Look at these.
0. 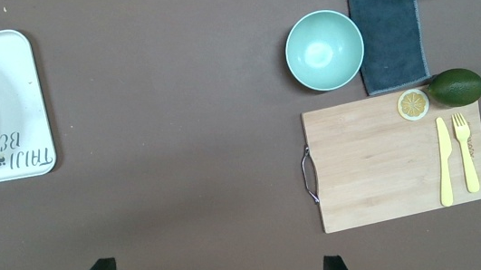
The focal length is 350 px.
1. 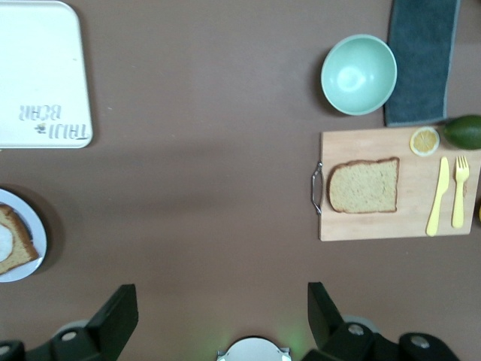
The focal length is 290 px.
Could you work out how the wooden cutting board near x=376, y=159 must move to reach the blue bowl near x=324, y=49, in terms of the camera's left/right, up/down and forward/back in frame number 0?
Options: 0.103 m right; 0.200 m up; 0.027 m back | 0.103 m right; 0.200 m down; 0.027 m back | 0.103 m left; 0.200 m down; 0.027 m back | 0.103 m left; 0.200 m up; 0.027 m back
0.103 m left; 0.200 m up; 0.027 m back

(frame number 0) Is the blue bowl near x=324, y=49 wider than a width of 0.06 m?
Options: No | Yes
Yes

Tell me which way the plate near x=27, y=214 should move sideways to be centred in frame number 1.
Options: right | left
right

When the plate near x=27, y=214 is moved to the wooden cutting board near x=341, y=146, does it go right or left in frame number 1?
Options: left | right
right

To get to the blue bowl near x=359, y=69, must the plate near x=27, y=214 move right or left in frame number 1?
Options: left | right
right

